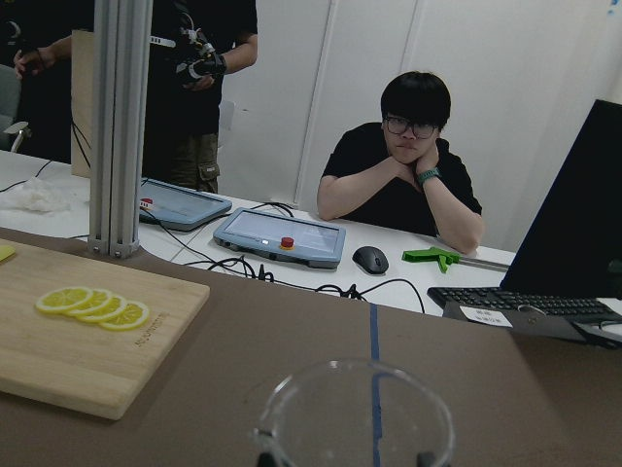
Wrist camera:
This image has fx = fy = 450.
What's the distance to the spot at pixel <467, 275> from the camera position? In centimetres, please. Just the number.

111.9

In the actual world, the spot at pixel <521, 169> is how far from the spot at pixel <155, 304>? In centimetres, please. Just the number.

239.9

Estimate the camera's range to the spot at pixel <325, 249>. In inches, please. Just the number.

41.0

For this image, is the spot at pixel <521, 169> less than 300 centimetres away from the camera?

yes

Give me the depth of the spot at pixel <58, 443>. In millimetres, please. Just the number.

369

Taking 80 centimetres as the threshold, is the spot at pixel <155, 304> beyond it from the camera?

no

